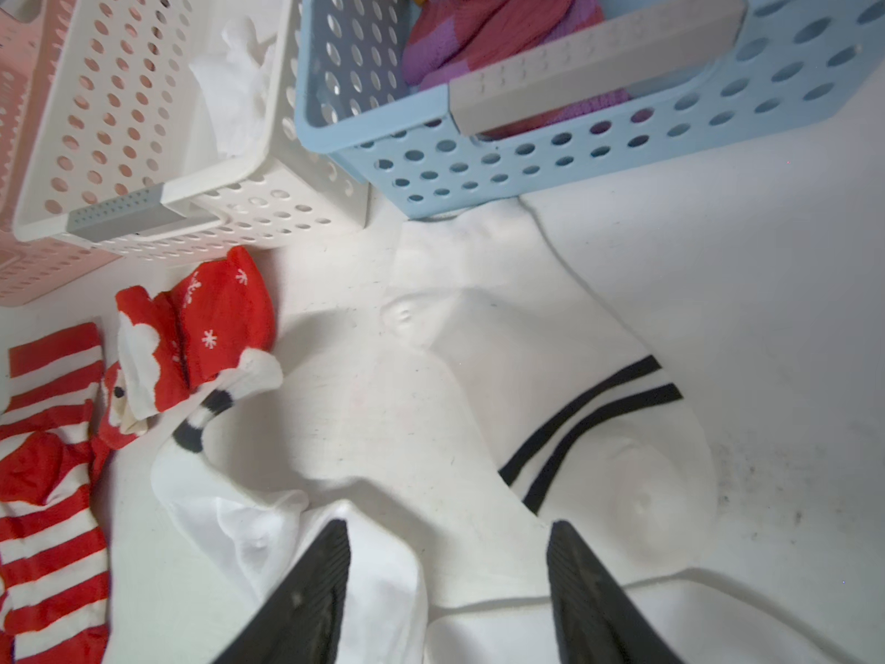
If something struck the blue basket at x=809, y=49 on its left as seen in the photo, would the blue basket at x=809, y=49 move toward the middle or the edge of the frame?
the edge
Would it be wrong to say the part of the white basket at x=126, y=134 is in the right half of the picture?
yes
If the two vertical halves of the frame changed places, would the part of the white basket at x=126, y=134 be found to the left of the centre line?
no
